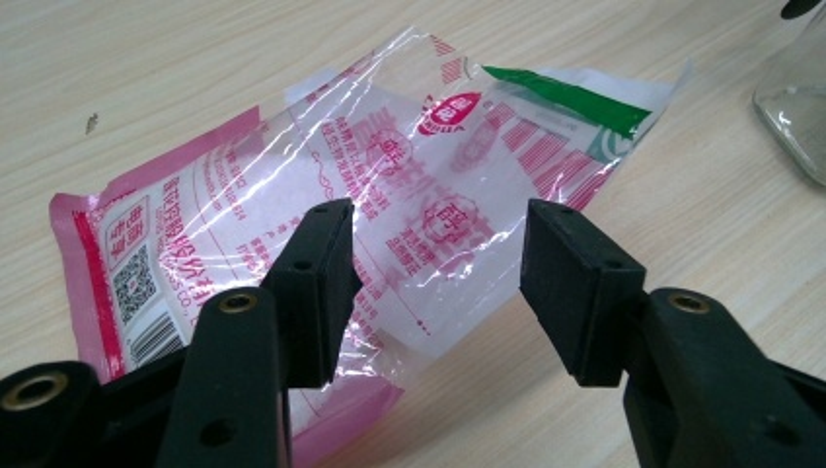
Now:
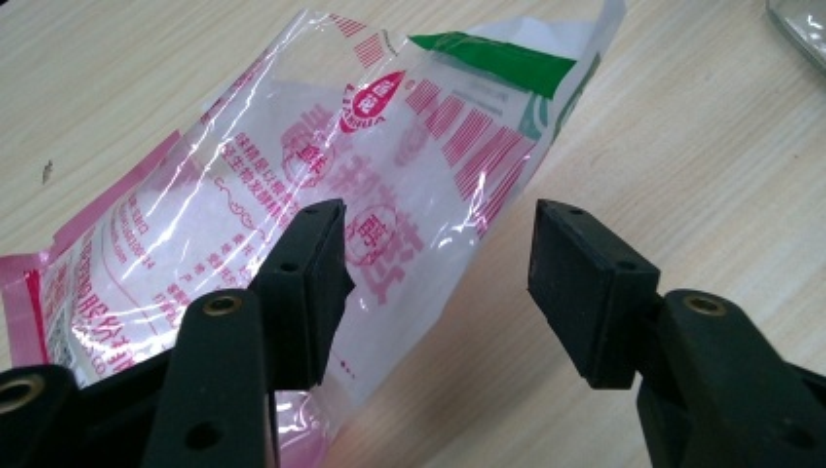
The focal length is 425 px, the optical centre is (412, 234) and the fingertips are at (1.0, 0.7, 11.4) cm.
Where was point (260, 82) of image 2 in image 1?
[364, 77]
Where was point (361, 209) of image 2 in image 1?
[437, 198]
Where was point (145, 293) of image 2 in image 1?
[231, 241]
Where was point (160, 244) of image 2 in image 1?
[253, 200]
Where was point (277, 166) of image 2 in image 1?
[362, 151]
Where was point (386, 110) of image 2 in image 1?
[465, 121]
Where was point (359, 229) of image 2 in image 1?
[438, 214]
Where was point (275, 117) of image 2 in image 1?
[365, 110]
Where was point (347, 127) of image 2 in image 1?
[426, 130]
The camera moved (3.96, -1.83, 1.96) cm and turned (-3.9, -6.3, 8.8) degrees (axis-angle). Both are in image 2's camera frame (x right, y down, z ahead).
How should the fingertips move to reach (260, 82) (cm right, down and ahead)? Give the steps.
Match in image 1: (364, 77)
Lens distortion: small
With the camera's turn undone = (364, 77) rotated by (3.9, 6.3, -8.8) degrees = (384, 51)
Shift in x = 384 - 260 = 124 px
Pixels from centre = 384 - 412 = -28 px
Depth = (focal length * move right - pixels from centre * move ahead) / shift = (425 * 3.96 - (-28) * 1.96) / 124 = (1683 - (-54.88)) / 124 = 1737.88 / 124 = 14.0 cm
Right of the camera = (x - centre x) * depth / focal length = (260 - 412) * 14.0 / 425 = -5.0 cm
Down from the camera = (y - centre y) * depth / focal length = (82 - 234) * 14.0 / 425 = -5.0 cm
Offset = (right, down, depth) - fingertips = (-5.0, -5.0, 14.0) - (1.0, 0.7, 11.4) = (-6.0, -5.7, 2.6) cm
Between the fingers? no
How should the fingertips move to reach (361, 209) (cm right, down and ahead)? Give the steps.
Match in image 1: (437, 198)
Lens distortion: small
With the camera's turn undone = (437, 198) rotated by (3.9, 6.3, -8.8) degrees = (476, 161)
Shift in x = 476 - 361 = 115 px
Pixels from centre = 476 - 412 = 64 px
Depth = (focal length * move right - pixels from centre * move ahead) / shift = (425 * 3.96 - 64 * 1.96) / 115 = (1683 - 125.44) / 115 = 1557.56 / 115 = 13.5 cm
Right of the camera = (x - centre x) * depth / focal length = (361 - 412) * 13.5 / 425 = -1.6 cm
Down from the camera = (y - centre y) * depth / focal length = (209 - 234) * 13.5 / 425 = -0.8 cm
Offset = (right, down, depth) - fingertips = (-1.6, -0.8, 13.5) - (1.0, 0.7, 11.4) = (-2.6, -1.5, 2.1) cm
Between the fingers? no
